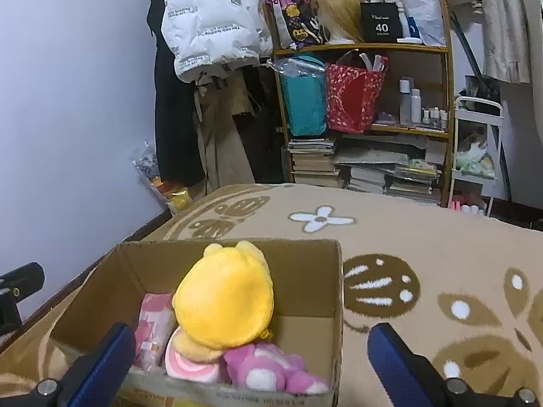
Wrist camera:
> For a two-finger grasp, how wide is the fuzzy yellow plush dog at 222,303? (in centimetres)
About 8.2 centimetres.
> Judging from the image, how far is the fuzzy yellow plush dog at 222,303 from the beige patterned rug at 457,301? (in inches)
Straight line: 10.9 inches.
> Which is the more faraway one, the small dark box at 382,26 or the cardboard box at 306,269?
The small dark box, I'd say.
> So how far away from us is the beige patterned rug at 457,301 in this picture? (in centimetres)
Around 28.0 centimetres.
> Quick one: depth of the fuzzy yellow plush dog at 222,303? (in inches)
About 8.6 inches from the camera.
